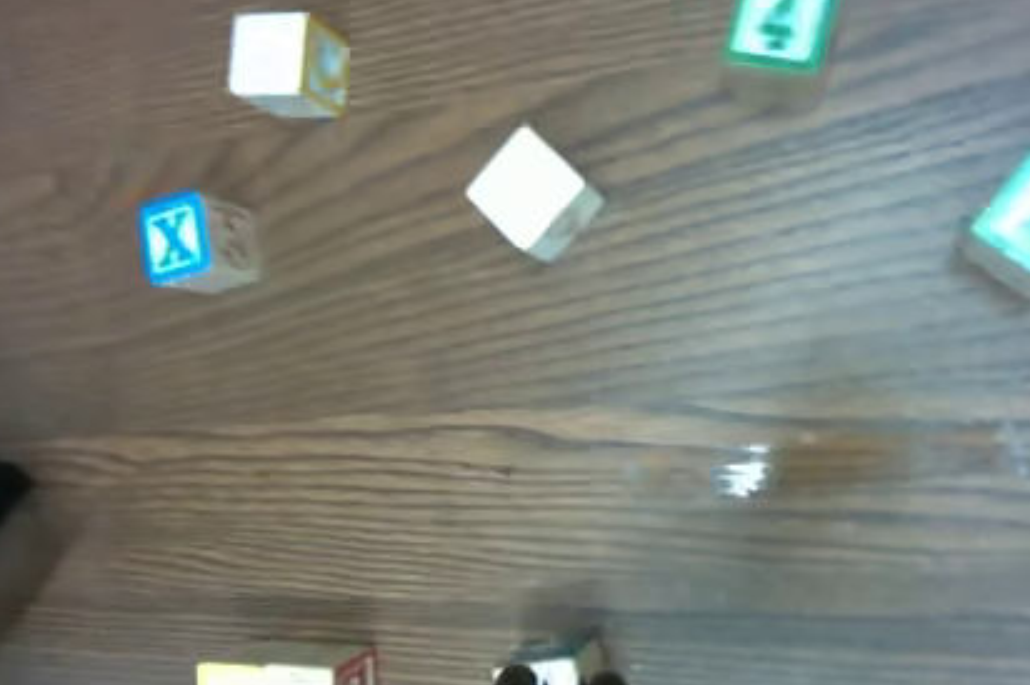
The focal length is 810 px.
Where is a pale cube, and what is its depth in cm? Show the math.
Pixel: (531, 193)
Edge pixels: (492, 159), (575, 235)
Size in the image = √((575 - 492)² + (235 - 159)²) = 113 px
Physical size ≈ 3.8 cm
Depth = focal length × physical size / size in the image = 810 × 3.8 / 113 = 27.2 cm
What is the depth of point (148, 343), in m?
0.354
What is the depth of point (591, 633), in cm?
29.6
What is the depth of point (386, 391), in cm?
31.9
